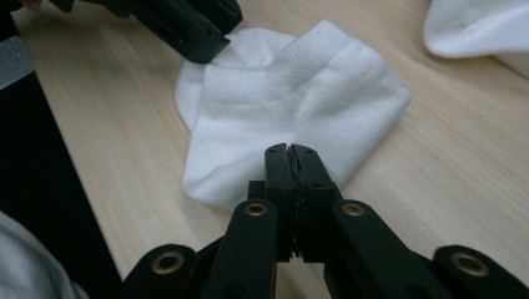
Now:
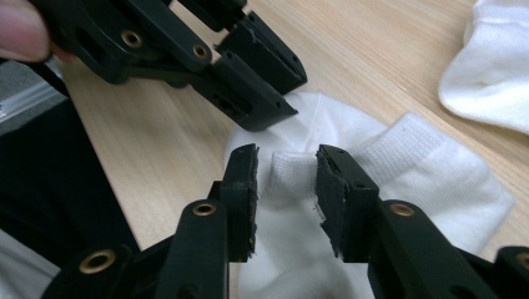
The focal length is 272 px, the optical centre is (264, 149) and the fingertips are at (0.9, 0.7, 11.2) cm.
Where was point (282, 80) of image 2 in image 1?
[220, 19]
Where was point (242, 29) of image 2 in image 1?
out of view
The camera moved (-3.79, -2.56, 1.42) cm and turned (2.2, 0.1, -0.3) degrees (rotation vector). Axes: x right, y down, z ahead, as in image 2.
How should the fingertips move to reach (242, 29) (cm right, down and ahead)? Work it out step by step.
Match in image 1: out of view, so can't triangulate
Depth by eye ≈ 11.6 cm
Right of the camera = (x - centre x) × depth / focal length = (242 - 264) × 11.6 / 272 = -0.9 cm
Down from the camera = (y - centre y) × depth / focal length = (29 - 149) × 11.6 / 272 = -5.1 cm
From the fingertips = (right, down, depth) - fingertips = (-0.9, -5.1, 11.6) - (0.9, 0.7, 11.2) = (-1.8, -5.8, 0.4) cm
Is that point where the fingertips would close? no
